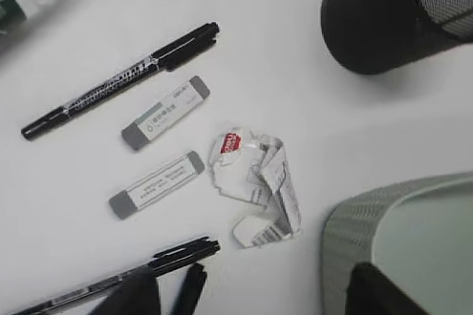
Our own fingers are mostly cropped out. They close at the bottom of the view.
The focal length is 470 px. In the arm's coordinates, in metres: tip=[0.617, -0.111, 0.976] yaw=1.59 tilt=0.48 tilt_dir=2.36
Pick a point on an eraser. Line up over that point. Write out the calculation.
Eraser: at (169, 111)
Spot straight below the gripper: (141, 213)
Error right in the picture ≈ 0.017 m
Error up in the picture ≈ 0.067 m
Picture right, in the arm's axes = (cos(yaw), sin(yaw)) = (cos(1.59), sin(1.59)) = (-0.019, 1.000)
Picture up, in the arm's axes = (-sin(yaw), cos(yaw)) = (-1.000, -0.019)
Move = error right × picture right + error up × picture up = 0.017 × (-0.019, 1.000) + 0.067 × (-1.000, -0.019) = (-0.067, 0.016) m
Goal = tip + move = (0.617, -0.111) + (-0.067, 0.016) = (0.550, -0.095) m
Length of the move = √((-0.067)² + 0.016²) = 0.069 m
Lined up before the move (within 0.02 m)? 0.069 ≥ 0.02, so no
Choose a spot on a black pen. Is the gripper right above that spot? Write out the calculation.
Black pen: at (167, 58)
Spot straight below the gripper: (141, 213)
Error right in the picture ≈ 0.018 m
Error up in the picture ≈ 0.101 m
Picture right, in the arm's axes = (cos(yaw), sin(yaw)) = (cos(1.59), sin(1.59)) = (-0.019, 1.000)
Picture up, in the arm's axes = (-sin(yaw), cos(yaw)) = (-1.000, -0.019)
Move = error right × picture right + error up × picture up = 0.018 × (-0.019, 1.000) + 0.101 × (-1.000, -0.019) = (-0.101, 0.016) m
Goal = tip + move = (0.617, -0.111) + (-0.101, 0.016) = (0.516, -0.095) m
Length of the move = √((-0.101)² + 0.016²) = 0.102 m
Lined up (within 0.02 m)? 0.102 ≥ 0.02, so no
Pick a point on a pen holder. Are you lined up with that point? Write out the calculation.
Pen holder: at (377, 31)
Spot straight below the gripper: (141, 213)
Error right in the picture ≈ 0.143 m
Error up in the picture ≈ 0.117 m
Picture right, in the arm's axes = (cos(yaw), sin(yaw)) = (cos(1.59), sin(1.59)) = (-0.019, 1.000)
Picture up, in the arm's axes = (-sin(yaw), cos(yaw)) = (-1.000, -0.019)
Move = error right × picture right + error up × picture up = 0.143 × (-0.019, 1.000) + 0.117 × (-1.000, -0.019) = (-0.120, 0.141) m
Goal = tip + move = (0.617, -0.111) + (-0.120, 0.141) = (0.497, 0.030) m
Length of the move = √((-0.120)² + 0.141²) = 0.185 m
Lined up (within 0.02 m)? 0.185 ≥ 0.02, so no
